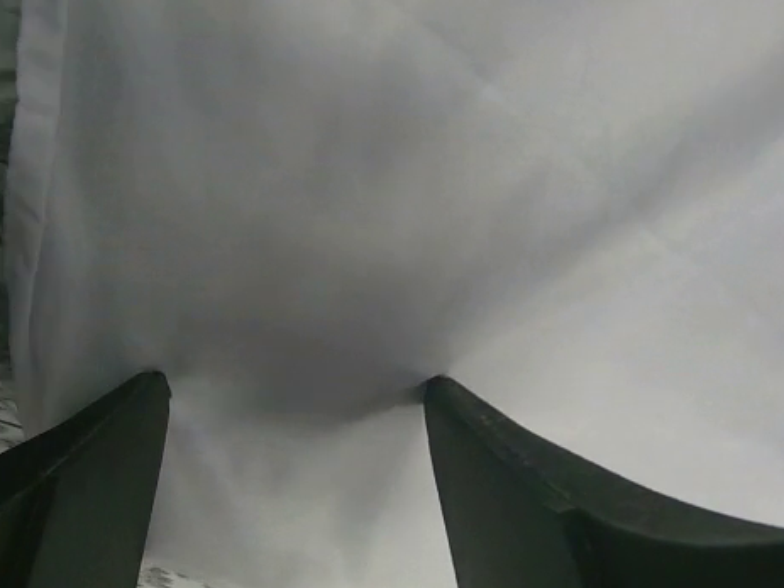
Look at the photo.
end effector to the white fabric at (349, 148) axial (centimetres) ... 2.0
